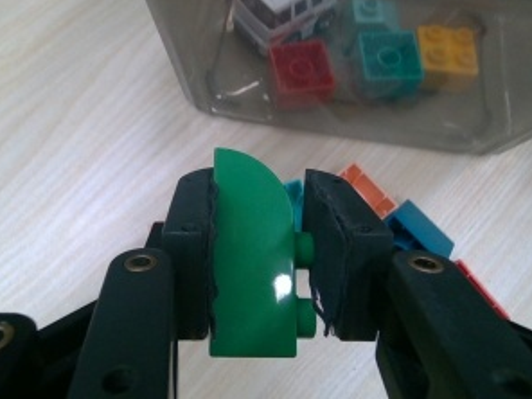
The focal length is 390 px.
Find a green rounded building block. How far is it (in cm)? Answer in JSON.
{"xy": [261, 315], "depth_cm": 8.6}
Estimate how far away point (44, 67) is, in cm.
25.6
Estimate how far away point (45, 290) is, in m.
0.205
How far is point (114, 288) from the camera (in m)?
0.065
